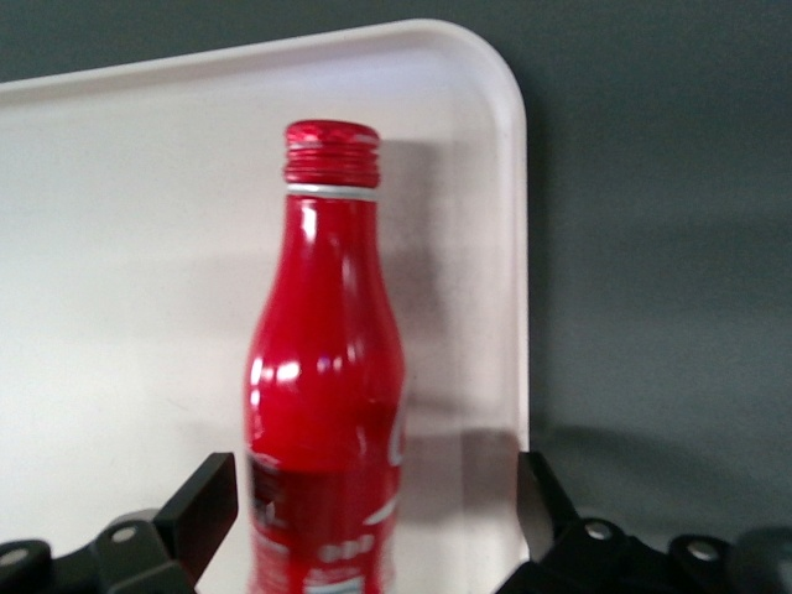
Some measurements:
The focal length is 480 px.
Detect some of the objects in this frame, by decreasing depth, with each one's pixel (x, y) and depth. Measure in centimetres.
- white tray: [141, 204], 19.7 cm
- red bottle: [324, 430], 14.1 cm

